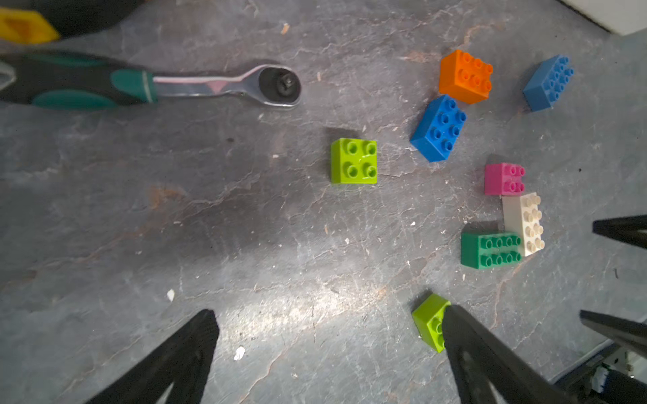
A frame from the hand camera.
Question: How wide is the blue brick at column 436, row 133, for grasping purposes?
Answer: 3.5 cm

Question: Ignore everything else; how wide is the lime brick at column 353, row 153?
Answer: 3.5 cm

Question: What's the distance to the orange brick at column 466, row 85 from the camera position?
Answer: 21.7 cm

Question: depth check: the lime brick at column 353, row 153 vs the blue brick at column 436, row 133, which is farther
Answer: The blue brick

